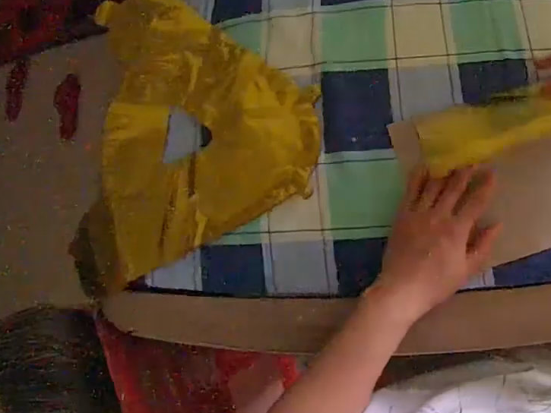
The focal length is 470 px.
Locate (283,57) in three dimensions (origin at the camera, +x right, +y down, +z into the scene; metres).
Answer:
(0.003, -0.163, 0.505)

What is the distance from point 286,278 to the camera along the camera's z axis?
1.537 feet

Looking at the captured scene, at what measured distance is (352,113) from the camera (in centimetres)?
46.7

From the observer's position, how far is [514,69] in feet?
1.376

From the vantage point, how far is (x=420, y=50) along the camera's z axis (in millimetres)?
455

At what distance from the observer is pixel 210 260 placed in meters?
0.489

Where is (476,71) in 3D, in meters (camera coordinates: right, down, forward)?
(0.202, -0.140, 0.432)

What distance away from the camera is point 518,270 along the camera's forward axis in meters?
0.397

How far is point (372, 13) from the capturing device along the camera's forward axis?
47.9 cm

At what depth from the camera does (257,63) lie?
514 mm

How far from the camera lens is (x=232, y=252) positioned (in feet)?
1.588
